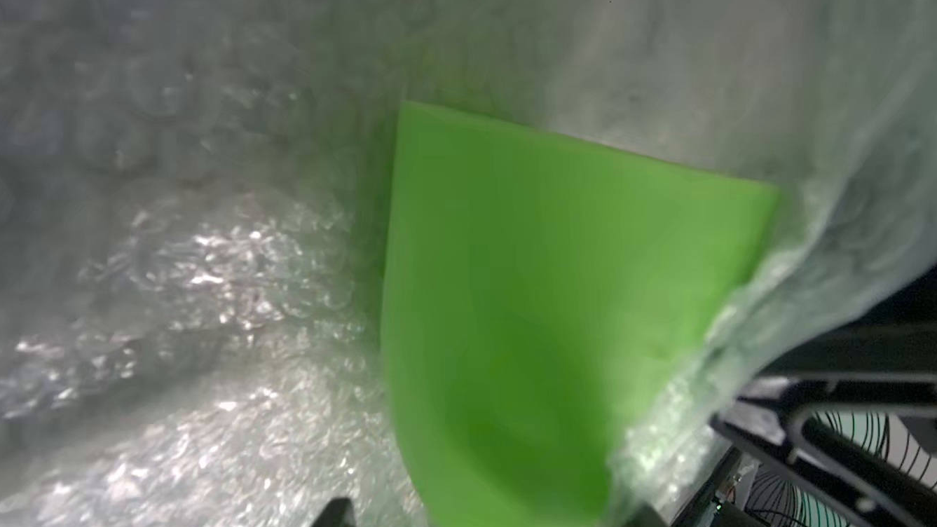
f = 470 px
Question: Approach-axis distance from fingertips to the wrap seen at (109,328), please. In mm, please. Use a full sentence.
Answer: Along the gripper's pointing direction, the wrap seen at (109,328) lies ahead of the fingertips by 7 mm.

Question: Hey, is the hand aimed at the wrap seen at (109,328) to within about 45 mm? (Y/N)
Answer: N

